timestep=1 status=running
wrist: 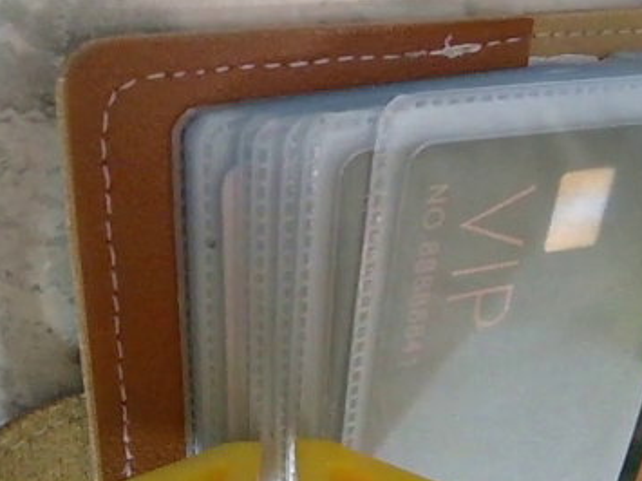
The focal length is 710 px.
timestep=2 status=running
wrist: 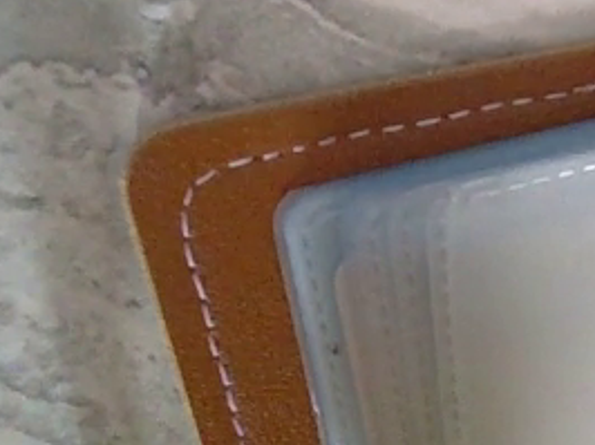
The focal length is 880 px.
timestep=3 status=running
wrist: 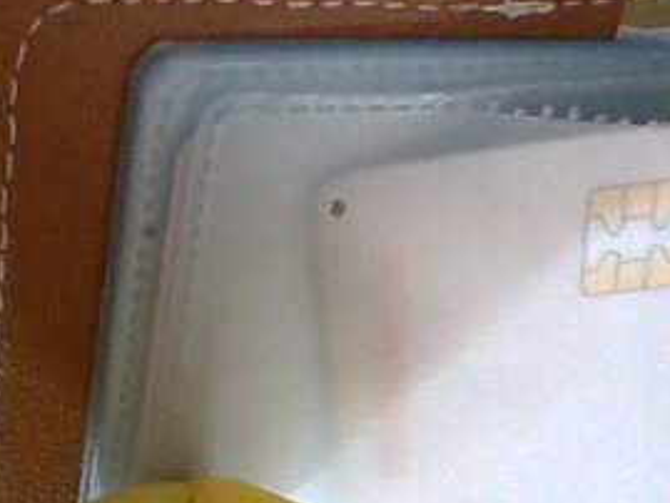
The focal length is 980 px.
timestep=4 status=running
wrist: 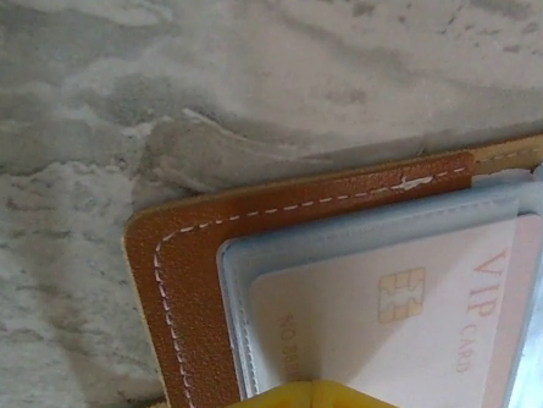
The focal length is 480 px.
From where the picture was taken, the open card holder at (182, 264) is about seven centimetres away.
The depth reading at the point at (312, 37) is seven centimetres.
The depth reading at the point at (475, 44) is seven centimetres.
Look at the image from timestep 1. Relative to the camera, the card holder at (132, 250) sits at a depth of seven centimetres.
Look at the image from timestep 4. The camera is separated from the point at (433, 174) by eight centimetres.
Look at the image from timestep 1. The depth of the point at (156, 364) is eight centimetres.
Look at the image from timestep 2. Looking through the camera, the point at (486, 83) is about seven centimetres away.
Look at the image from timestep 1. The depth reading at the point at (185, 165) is seven centimetres.
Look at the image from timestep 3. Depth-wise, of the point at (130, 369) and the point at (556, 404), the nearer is the point at (130, 369).
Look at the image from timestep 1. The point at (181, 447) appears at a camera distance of nine centimetres.
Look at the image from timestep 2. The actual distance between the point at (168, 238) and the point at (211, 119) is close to one centimetre.
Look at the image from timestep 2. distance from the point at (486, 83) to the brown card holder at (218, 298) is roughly three centimetres
